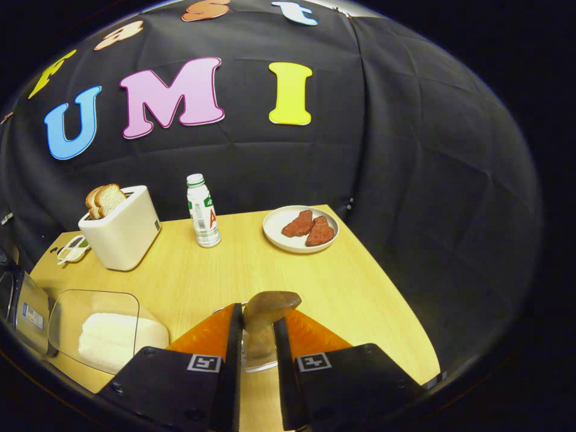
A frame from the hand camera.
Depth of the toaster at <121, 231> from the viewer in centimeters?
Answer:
31 centimetres
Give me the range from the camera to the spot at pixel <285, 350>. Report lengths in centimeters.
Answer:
8 centimetres
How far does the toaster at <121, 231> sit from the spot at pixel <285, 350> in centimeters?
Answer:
44 centimetres
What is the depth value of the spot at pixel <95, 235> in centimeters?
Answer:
25 centimetres
